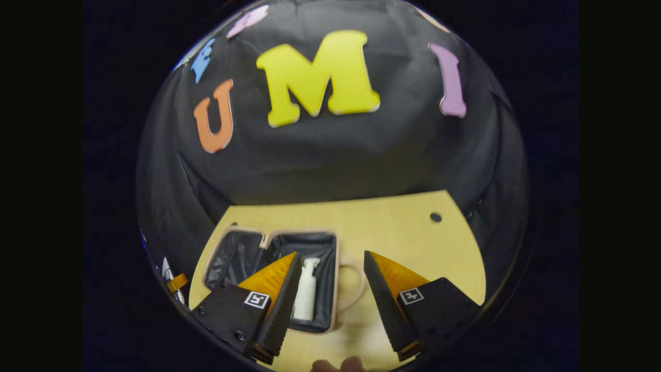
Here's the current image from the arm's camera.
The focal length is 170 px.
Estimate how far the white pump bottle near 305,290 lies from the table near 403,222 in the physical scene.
Approx. 16 inches
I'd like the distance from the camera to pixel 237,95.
Approx. 16 inches
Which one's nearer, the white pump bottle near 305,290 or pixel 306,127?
The white pump bottle near 305,290
